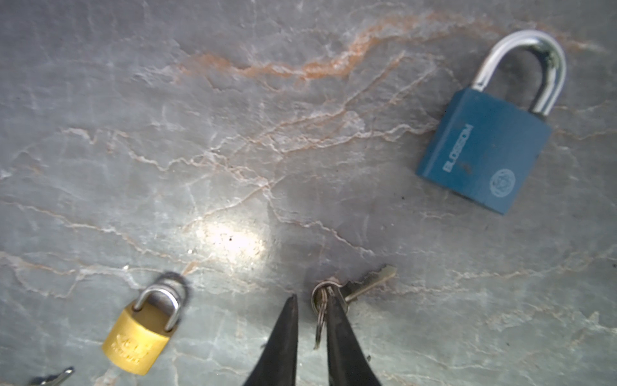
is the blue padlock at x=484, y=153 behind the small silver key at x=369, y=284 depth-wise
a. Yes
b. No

b.

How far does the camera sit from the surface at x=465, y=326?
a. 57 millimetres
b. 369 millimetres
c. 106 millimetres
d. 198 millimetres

c.

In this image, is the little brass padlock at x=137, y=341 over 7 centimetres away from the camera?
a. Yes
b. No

a.

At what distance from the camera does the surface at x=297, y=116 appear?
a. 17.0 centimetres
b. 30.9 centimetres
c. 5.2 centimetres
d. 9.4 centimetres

d.

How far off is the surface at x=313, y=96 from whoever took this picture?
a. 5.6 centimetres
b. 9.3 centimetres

b.

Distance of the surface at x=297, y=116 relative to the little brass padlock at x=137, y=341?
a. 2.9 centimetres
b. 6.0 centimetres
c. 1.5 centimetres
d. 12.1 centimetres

d.

